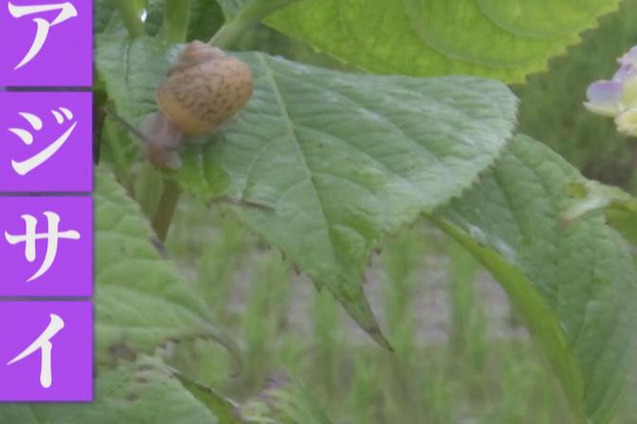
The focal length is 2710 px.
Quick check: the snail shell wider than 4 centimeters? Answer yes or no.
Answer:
No.
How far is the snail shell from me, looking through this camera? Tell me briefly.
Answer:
Depth: 66.2 centimeters.
